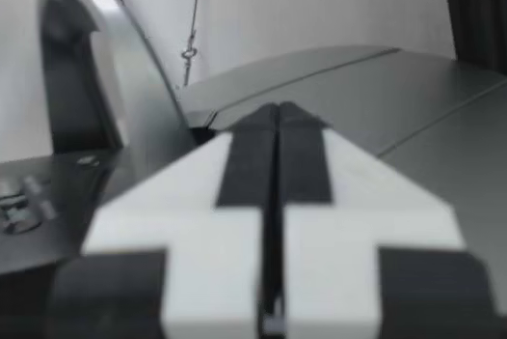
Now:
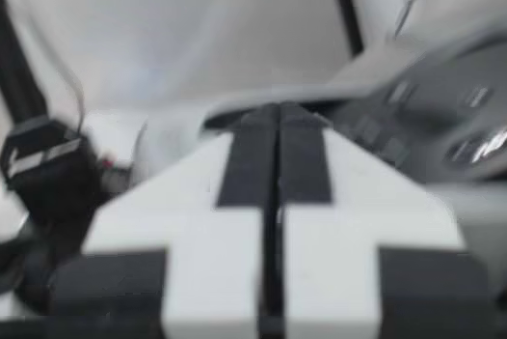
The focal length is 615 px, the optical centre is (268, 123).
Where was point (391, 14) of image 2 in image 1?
[177, 74]
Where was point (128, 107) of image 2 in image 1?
out of view
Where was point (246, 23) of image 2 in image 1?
[37, 92]
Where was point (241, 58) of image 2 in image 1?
[38, 128]
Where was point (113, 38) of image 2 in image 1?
out of view
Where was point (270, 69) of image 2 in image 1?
hidden
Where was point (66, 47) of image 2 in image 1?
out of view
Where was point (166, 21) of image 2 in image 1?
out of view
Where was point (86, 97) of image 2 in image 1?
out of view
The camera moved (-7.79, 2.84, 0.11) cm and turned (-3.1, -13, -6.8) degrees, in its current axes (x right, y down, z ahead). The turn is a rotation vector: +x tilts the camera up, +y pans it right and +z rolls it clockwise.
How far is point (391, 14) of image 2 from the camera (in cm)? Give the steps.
In image 1: (177, 74)
Lens distortion: small
Corrected for the turn = (177, 74) rotated by (3.1, 13, 6.8) degrees = (325, 39)
Parallax in x = 325 - 391 = -66 px
Pixels from centre = 325 - 268 = 57 px
Depth = (focal length · move right - pixels from centre · move ahead) / parallax = (615 · (-7.79) - 57 · 0.11) / (-66) = (-4790.85 - 6.27) / (-66) = -4797.12 / (-66) = 72.7 cm
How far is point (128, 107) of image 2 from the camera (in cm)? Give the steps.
In image 1: out of view, so can't triangulate
Depth by eye ≈ 101.6 cm
